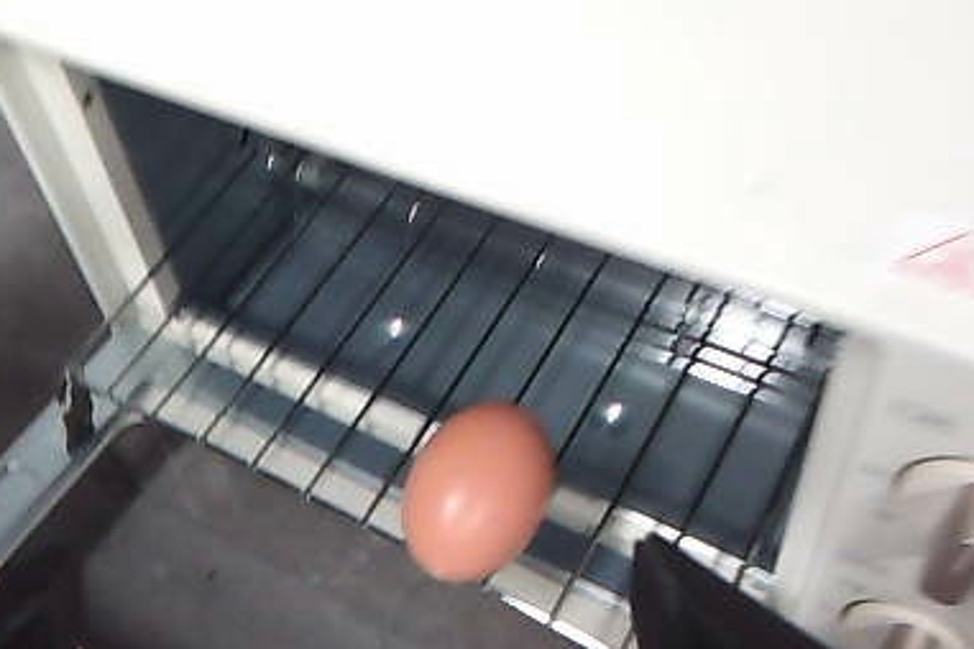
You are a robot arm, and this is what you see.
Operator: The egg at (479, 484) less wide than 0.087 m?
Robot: yes
